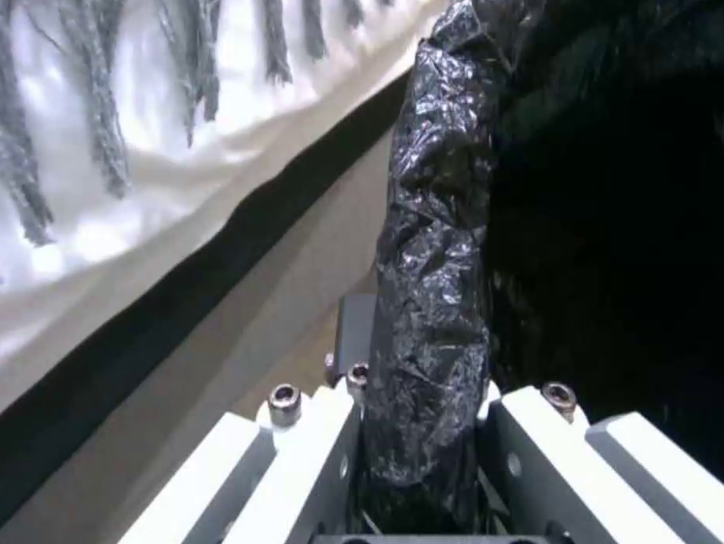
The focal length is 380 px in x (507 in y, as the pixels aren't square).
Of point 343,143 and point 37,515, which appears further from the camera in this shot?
point 343,143

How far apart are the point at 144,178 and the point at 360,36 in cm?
23.1

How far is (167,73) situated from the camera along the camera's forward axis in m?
0.248

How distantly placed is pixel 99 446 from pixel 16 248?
0.881 feet

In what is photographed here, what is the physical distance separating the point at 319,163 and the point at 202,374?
0.809 ft

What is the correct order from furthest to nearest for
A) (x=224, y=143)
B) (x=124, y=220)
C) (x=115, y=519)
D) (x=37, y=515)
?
(x=115, y=519)
(x=37, y=515)
(x=224, y=143)
(x=124, y=220)

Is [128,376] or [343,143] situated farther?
[343,143]

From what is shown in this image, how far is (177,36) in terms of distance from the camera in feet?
0.820

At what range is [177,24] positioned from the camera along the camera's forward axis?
249mm

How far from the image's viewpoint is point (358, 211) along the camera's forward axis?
0.617 m

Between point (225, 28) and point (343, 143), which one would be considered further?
point (343, 143)

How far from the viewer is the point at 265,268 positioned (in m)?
0.507

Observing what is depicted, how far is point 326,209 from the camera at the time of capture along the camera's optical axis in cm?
56.3

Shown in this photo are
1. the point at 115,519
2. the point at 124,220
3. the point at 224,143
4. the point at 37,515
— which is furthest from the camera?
the point at 115,519

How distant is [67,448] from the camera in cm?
35.6

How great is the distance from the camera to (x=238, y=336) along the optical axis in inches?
19.95

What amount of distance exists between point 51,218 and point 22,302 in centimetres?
3.6

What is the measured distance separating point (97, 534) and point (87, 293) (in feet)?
1.026

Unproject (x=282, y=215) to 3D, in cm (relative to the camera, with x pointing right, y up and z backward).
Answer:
(-9.3, 5.0, -45.3)

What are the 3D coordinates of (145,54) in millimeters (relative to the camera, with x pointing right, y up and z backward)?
(-133, 100, -237)

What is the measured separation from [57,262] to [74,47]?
0.088 meters

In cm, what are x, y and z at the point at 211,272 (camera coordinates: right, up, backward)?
(-15.3, 0.0, -39.3)

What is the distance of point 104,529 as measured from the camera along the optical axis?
43.0 centimetres
